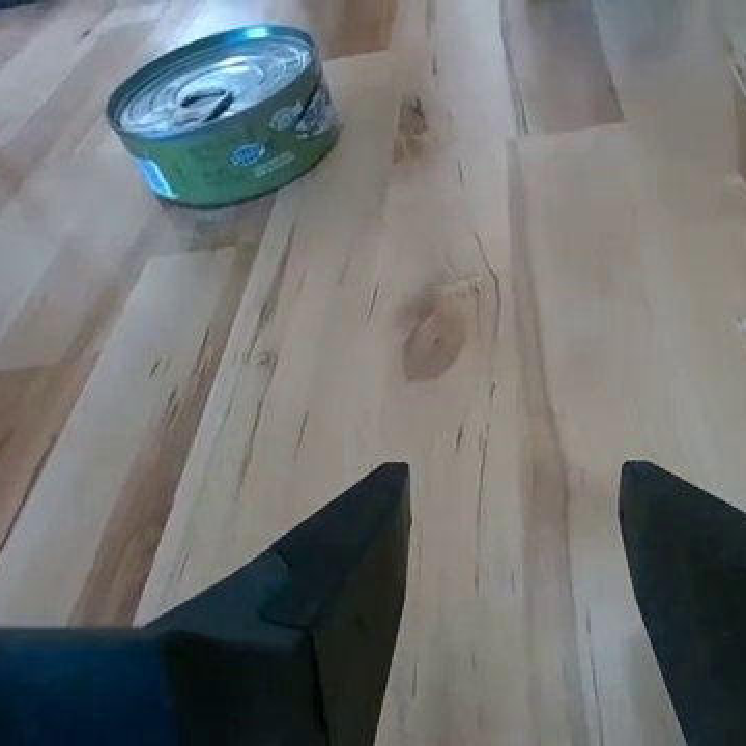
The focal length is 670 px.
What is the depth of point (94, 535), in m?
0.17
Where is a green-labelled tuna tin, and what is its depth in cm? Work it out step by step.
Location: (220, 115)
Opposite edges: (130, 150), (324, 85)
Span in pixels = sqrt((324 - 130)^2 + (150 - 85)^2) = 205 px
Real span ≈ 7.6 cm
Depth = focal length * real span / span in pixels = 670 * 7.6 / 205 = 24.8 cm
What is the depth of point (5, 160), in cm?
32.4
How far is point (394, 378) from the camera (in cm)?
18.2
